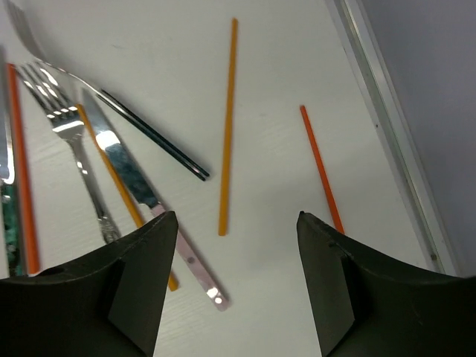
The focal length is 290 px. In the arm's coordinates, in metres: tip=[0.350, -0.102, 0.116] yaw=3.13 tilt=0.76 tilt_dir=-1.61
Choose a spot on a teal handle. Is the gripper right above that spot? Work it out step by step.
Teal handle: at (12, 211)
Spot straight below the gripper: (234, 188)
Gap right in the picture: about -0.199 m
Gap up in the picture: about -0.018 m
Picture right, in the arm's axes = (cos(yaw), sin(yaw)) = (cos(3.13), sin(3.13)) = (-1.000, 0.012)
Picture up, in the arm's axes = (-sin(yaw), cos(yaw)) = (-0.012, -1.000)
Move = gap right * picture right + gap up * picture up = -0.199 * (-1.000, 0.012) + (-0.018) * (-0.012, -1.000) = (0.199, 0.016) m
Goal = tip + move = (0.350, -0.102) + (0.199, 0.016) = (0.549, -0.086) m
Distance to move = sqrt(0.199^2 + 0.016^2) = 0.200 m
Lined up (within 0.02 m)? 0.200 >= 0.02, so no
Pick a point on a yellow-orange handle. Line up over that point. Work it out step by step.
Yellow-orange handle: at (131, 206)
Spot straight below the gripper: (234, 188)
Gap right in the picture: about -0.093 m
Gap up in the picture: about -0.015 m
Picture right, in the arm's axes = (cos(yaw), sin(yaw)) = (cos(3.13), sin(3.13)) = (-1.000, 0.012)
Picture up, in the arm's axes = (-sin(yaw), cos(yaw)) = (-0.012, -1.000)
Move = gap right * picture right + gap up * picture up = -0.093 * (-1.000, 0.012) + (-0.015) * (-0.012, -1.000) = (0.093, 0.014) m
Goal = tip + move = (0.350, -0.102) + (0.093, 0.014) = (0.443, -0.088) m
Distance to move = sqrt(0.093^2 + 0.014^2) = 0.094 m
Lined up to begin with (within 0.02 m)? 0.094 >= 0.02, so no
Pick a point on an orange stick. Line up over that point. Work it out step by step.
Orange stick: at (332, 207)
Spot straight below the gripper: (234, 188)
Gap right in the picture: about 0.088 m
Gap up in the picture: about -0.019 m
Picture right, in the arm's axes = (cos(yaw), sin(yaw)) = (cos(3.13), sin(3.13)) = (-1.000, 0.012)
Picture up, in the arm's axes = (-sin(yaw), cos(yaw)) = (-0.012, -1.000)
Move = gap right * picture right + gap up * picture up = 0.088 * (-1.000, 0.012) + (-0.019) * (-0.012, -1.000) = (-0.088, 0.020) m
Goal = tip + move = (0.350, -0.102) + (-0.088, 0.020) = (0.262, -0.082) m
Distance to move = sqrt((-0.088)^2 + 0.020^2) = 0.090 m
Lined up to begin with (within 0.02 m)? 0.090 >= 0.02, so no
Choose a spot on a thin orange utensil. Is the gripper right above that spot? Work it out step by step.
Thin orange utensil: at (28, 227)
Spot straight below the gripper: (234, 188)
Gap right in the picture: about -0.188 m
Gap up in the picture: about -0.034 m
Picture right, in the arm's axes = (cos(yaw), sin(yaw)) = (cos(3.13), sin(3.13)) = (-1.000, 0.012)
Picture up, in the arm's axes = (-sin(yaw), cos(yaw)) = (-0.012, -1.000)
Move = gap right * picture right + gap up * picture up = -0.188 * (-1.000, 0.012) + (-0.034) * (-0.012, -1.000) = (0.188, 0.032) m
Goal = tip + move = (0.350, -0.102) + (0.188, 0.032) = (0.538, -0.070) m
Distance to move = sqrt(0.188^2 + 0.032^2) = 0.191 m
Lined up (within 0.02 m)? 0.191 >= 0.02, so no
